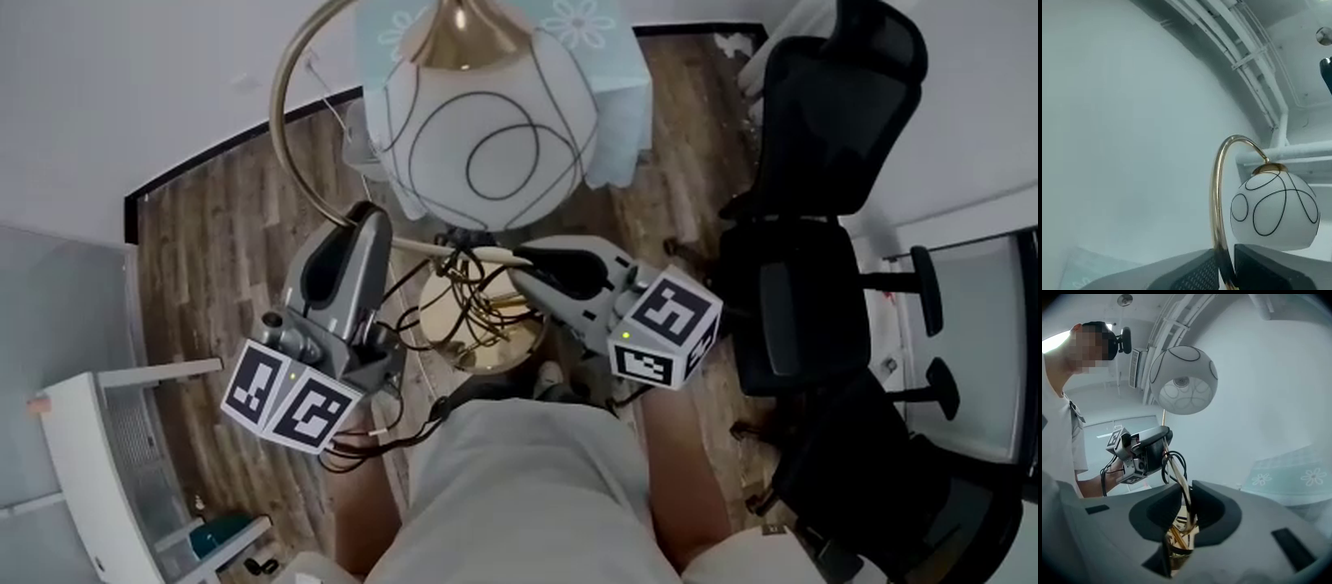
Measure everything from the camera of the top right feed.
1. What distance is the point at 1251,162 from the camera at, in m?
About 1.312m from the camera.
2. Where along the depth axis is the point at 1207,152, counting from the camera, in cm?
Depth: 126.1cm.
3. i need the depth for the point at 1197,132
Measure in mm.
About 1245mm from the camera.
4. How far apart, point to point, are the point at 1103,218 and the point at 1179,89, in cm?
They're about 116.7cm apart.
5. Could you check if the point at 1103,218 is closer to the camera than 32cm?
No
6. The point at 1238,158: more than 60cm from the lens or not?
Yes
